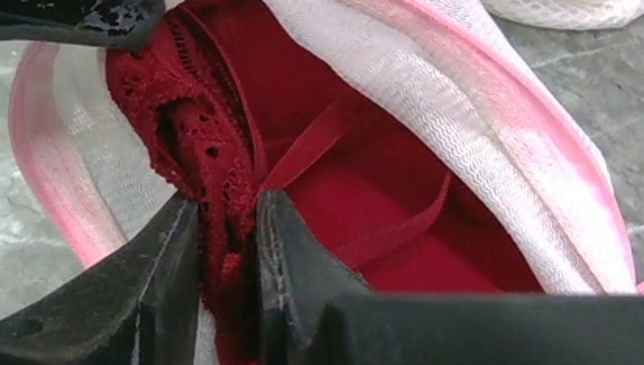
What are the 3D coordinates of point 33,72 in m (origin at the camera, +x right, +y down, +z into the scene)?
(-0.069, -0.026, 0.155)

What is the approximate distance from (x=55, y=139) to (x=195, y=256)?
0.062 meters

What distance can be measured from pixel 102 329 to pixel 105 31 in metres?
0.072

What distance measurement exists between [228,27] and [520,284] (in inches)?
3.68

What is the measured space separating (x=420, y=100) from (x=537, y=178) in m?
0.031

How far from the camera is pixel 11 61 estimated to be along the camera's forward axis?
0.227 metres

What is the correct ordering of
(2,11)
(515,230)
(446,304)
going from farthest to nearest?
(515,230) → (2,11) → (446,304)

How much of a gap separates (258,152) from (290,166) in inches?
0.48

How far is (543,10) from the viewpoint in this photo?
273mm

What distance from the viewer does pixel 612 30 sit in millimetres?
296

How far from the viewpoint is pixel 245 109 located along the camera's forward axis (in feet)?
0.494

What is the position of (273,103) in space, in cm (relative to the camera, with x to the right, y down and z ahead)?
(-1.2, -2.0, 16.6)

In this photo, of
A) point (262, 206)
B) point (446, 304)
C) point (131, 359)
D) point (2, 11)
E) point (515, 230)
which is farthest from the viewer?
point (515, 230)

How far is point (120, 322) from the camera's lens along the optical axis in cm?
7.4

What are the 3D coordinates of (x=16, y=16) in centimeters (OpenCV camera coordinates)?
(-5.4, -2.9, 11.2)

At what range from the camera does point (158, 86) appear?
13.9cm

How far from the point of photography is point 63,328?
0.240ft

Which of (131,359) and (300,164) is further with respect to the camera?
(300,164)

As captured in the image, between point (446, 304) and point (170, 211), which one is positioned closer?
point (446, 304)

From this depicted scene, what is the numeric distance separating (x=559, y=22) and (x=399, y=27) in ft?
0.490

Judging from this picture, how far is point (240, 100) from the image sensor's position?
5.91 inches

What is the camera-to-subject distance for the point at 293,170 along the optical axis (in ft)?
0.529
